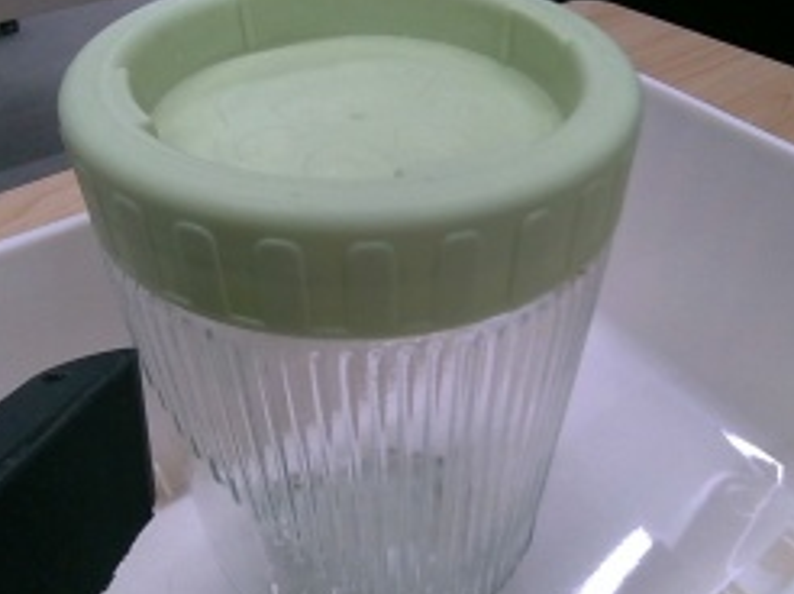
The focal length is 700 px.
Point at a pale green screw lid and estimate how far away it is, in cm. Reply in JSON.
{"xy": [408, 253], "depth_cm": 7.3}
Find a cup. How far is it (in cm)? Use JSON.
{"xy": [353, 130], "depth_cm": 10.2}
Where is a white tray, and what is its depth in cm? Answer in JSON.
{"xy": [779, 259], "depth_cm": 19.4}
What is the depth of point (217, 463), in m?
0.10
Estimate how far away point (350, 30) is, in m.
0.13
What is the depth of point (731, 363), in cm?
21.9
